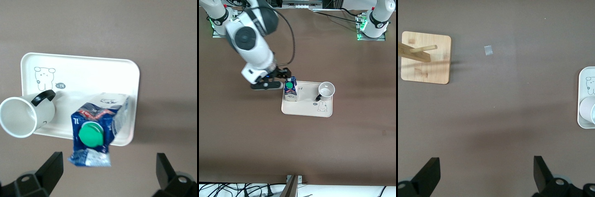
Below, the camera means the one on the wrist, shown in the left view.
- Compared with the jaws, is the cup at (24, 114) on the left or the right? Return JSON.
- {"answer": "left"}
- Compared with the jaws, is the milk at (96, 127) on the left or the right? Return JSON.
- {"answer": "left"}
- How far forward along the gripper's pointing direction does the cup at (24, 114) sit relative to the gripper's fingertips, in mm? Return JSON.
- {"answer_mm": 250}
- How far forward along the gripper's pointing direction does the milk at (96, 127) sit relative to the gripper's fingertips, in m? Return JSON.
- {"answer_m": 0.057}
